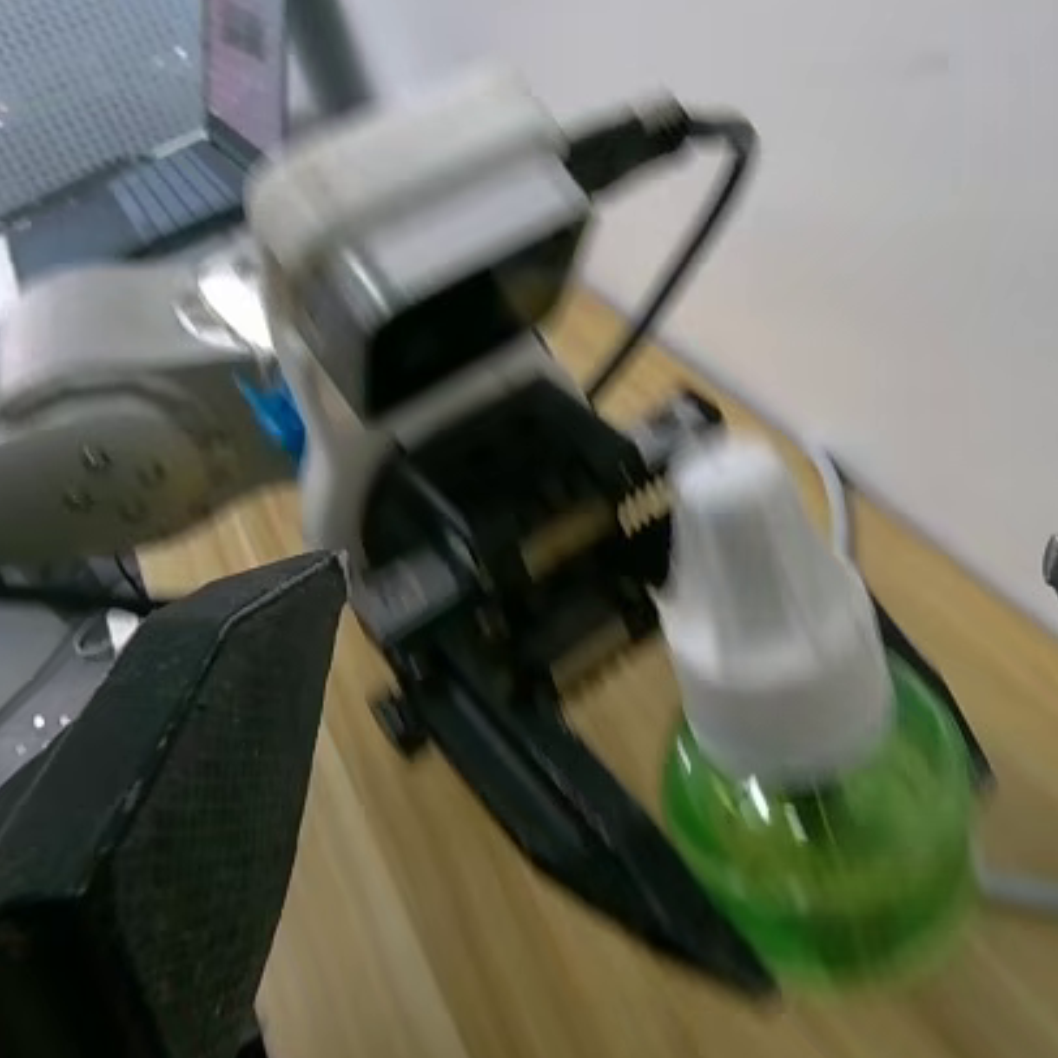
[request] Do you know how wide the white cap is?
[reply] ~2.7 centimeters.
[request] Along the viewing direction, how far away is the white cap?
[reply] ~12.8 centimeters.
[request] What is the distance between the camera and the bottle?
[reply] ~14.3 centimeters.
